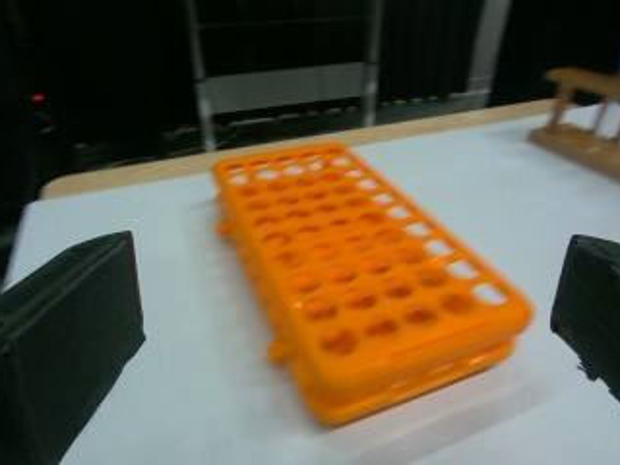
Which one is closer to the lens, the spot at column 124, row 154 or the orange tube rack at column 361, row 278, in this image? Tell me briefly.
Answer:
The closer one is the orange tube rack at column 361, row 278.
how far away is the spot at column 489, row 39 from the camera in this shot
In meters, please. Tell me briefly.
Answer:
That's 2.599 m.
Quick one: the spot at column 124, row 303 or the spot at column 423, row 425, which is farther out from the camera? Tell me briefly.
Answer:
The spot at column 423, row 425 sits farther back.
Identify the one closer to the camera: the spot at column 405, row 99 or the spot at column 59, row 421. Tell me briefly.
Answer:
The spot at column 59, row 421 is nearer.
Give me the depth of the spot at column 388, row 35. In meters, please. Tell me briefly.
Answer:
The depth is 2.284 m.
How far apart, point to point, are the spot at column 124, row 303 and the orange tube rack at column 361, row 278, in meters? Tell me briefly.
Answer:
0.168 m
